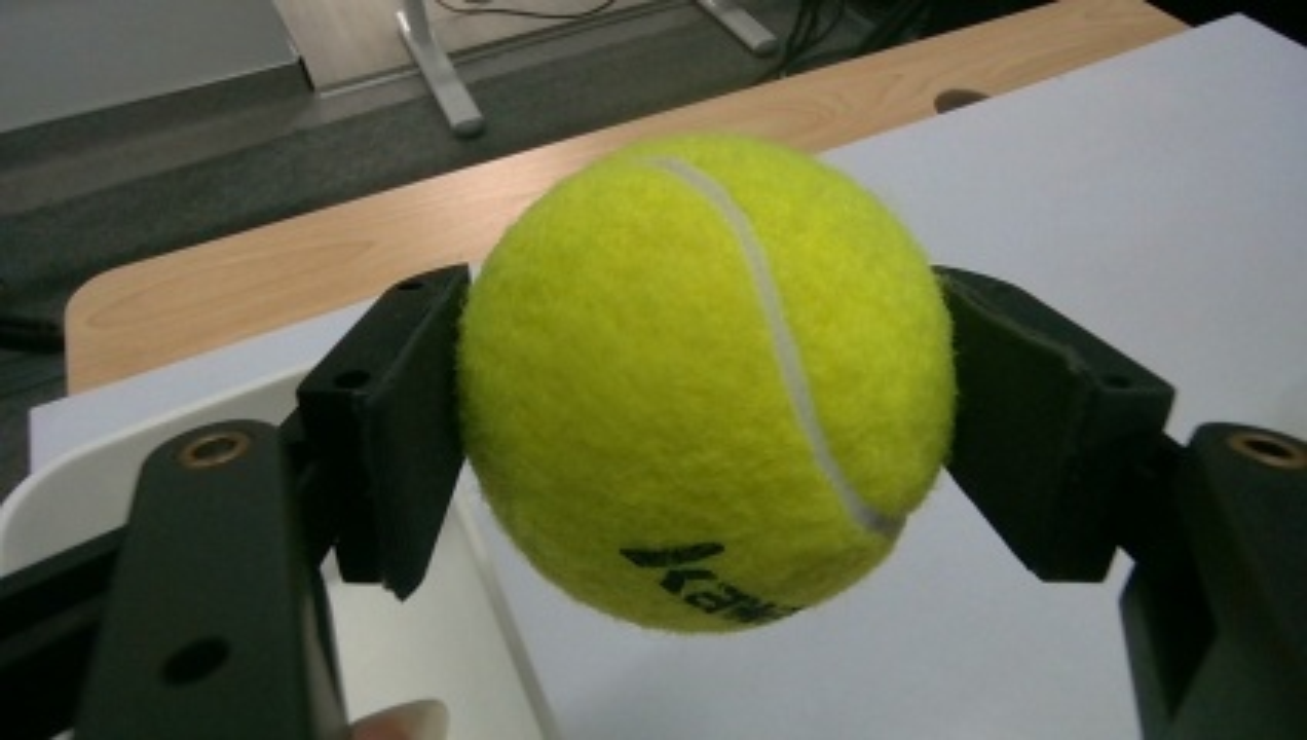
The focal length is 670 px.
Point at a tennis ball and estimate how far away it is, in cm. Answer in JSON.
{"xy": [704, 343], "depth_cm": 5.9}
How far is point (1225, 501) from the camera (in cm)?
6.3
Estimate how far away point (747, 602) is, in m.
0.07
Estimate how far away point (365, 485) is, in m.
0.07
